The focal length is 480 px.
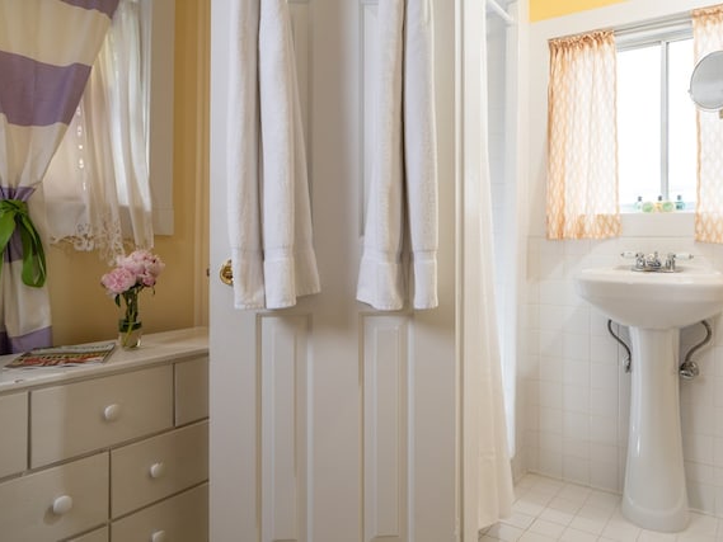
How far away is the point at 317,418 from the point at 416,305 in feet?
1.26

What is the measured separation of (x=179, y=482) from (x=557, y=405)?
170 cm

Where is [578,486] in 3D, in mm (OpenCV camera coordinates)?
(1024, 1016, 2214)

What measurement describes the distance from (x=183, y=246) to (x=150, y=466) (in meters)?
0.92

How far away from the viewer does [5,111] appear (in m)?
1.42

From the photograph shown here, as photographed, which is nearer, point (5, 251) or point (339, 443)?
point (339, 443)

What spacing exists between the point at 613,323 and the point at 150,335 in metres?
1.96

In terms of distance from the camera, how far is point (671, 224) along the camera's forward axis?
1975 millimetres

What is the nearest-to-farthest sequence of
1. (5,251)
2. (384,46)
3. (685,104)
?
(384,46) → (5,251) → (685,104)

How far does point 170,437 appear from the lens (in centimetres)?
147

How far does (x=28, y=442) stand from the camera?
3.88ft

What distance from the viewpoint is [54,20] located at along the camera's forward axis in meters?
1.52

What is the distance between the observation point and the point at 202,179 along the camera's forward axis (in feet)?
6.85

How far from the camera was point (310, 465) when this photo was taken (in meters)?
1.18

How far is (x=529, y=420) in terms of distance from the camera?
2.36m

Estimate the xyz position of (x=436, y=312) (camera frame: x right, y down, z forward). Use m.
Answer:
(0.18, 0.10, 1.13)

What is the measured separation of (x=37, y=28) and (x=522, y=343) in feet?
7.34

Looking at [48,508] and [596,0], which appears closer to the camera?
[48,508]

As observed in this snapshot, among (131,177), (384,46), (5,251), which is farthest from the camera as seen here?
(131,177)

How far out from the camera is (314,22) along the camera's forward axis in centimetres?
116

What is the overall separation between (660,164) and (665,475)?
4.39 ft

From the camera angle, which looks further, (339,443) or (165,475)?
(165,475)

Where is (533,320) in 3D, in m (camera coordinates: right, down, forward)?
(0.85, 0.25, 2.34)
